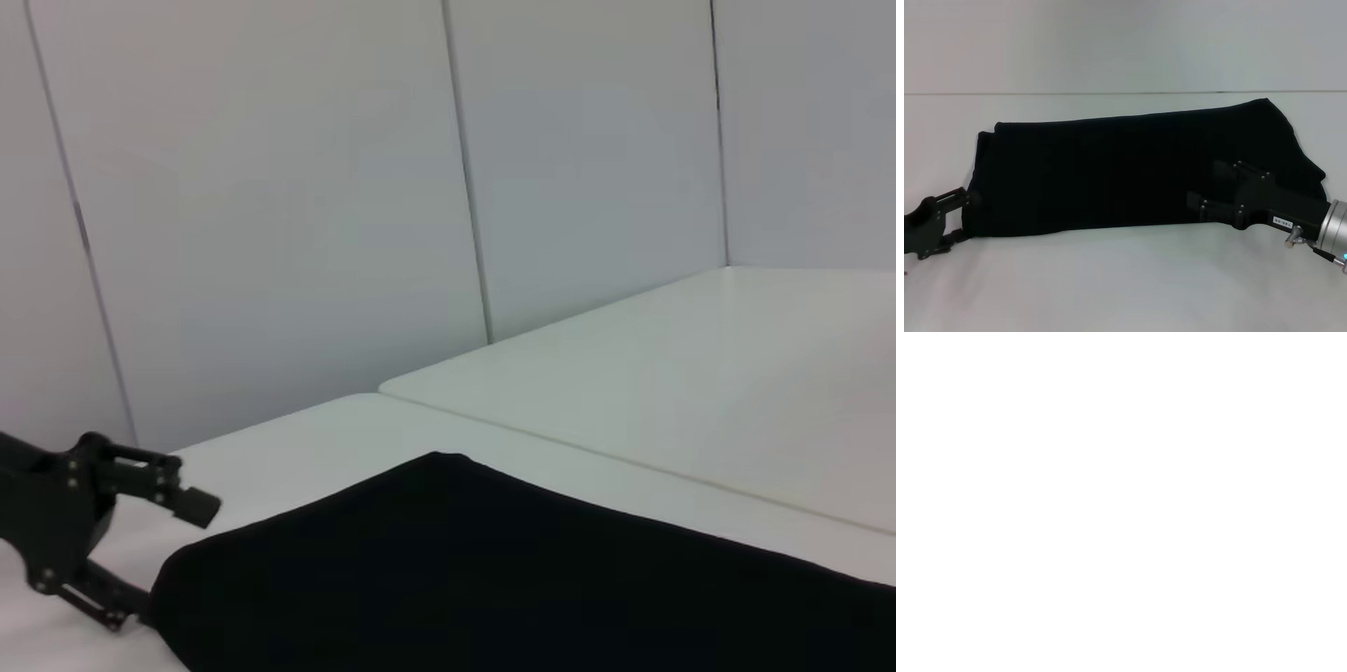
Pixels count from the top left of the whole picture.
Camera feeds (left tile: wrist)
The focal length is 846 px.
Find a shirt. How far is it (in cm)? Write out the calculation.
Pixel: (532, 588)
Endpoints: (165, 562), (809, 562)
Size in the image = 809 - 165 = 644 px
Real size: about 36.2 cm
Distance = focal length * real size / size in the image = 846 * 36.2 / 644 = 47.6 cm
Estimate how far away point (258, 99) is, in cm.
83.5
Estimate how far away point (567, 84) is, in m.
1.01
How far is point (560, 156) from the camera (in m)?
1.02
